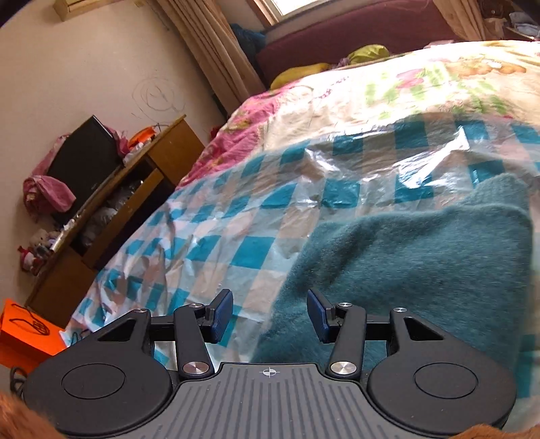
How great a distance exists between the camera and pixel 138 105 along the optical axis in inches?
63.18

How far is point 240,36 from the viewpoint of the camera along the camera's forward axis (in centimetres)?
172.5

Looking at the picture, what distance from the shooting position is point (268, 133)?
2.251 ft

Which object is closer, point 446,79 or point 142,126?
point 446,79

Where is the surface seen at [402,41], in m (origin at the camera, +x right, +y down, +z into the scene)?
(0.917, -1.341, 1.193)

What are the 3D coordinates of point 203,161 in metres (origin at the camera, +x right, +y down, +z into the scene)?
(-0.245, -0.259, 0.866)

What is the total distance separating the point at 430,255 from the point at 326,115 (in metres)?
0.532

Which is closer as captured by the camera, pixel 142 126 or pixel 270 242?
pixel 270 242

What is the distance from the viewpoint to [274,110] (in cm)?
82.3

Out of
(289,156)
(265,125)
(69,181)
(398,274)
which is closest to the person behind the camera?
(398,274)

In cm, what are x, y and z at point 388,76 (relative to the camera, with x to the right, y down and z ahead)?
(36.1, -47.9, 60.2)

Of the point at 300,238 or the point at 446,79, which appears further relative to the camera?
the point at 446,79

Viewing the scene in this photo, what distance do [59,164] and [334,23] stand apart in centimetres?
211.4

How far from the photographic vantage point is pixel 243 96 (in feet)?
6.485

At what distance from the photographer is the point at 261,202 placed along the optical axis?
44.0 centimetres

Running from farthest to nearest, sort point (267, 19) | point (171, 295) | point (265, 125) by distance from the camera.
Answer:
1. point (267, 19)
2. point (265, 125)
3. point (171, 295)

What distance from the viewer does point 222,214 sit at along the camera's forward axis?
513mm

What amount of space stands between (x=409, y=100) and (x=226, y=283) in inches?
20.97

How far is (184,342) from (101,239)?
48.01 inches

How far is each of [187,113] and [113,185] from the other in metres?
1.216

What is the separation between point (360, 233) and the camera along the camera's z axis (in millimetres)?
215

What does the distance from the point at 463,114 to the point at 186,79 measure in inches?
90.83

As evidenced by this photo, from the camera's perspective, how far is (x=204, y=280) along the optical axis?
37.1 cm
